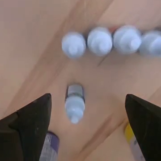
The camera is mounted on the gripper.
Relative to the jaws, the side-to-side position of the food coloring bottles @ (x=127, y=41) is 0.02 m to the right.
